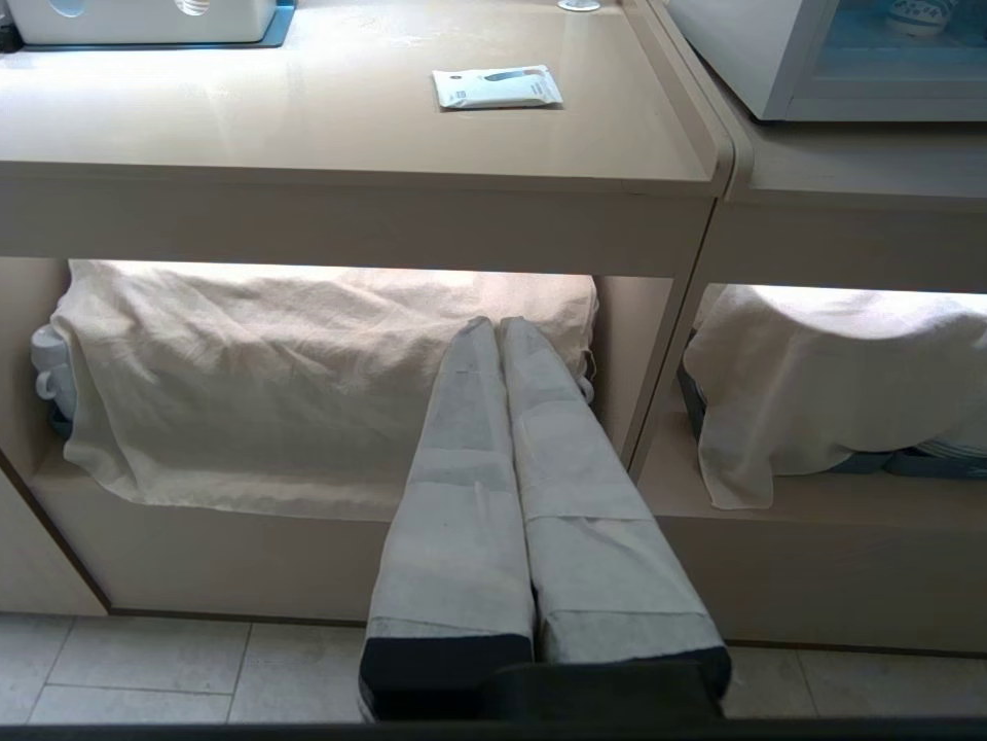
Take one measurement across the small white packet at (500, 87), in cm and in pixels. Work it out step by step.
Real size ≈ 12.0 cm
Edge pixels: (437, 91), (555, 84)
Apparent size = √((555 − 437)² + (91 − 84)²) = 118 px
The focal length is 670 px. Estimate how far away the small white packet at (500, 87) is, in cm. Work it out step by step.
Distance = focal length × real size ÷ apparent size = 670 × 12.0 ÷ 118 = 68.1 cm
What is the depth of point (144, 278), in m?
0.916
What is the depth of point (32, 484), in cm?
94.2
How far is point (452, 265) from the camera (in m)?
0.633
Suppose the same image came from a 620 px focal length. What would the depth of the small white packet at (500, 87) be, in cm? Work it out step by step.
Distance = focal length × real size ÷ apparent size = 620 × 12.0 ÷ 118 = 63.1 cm
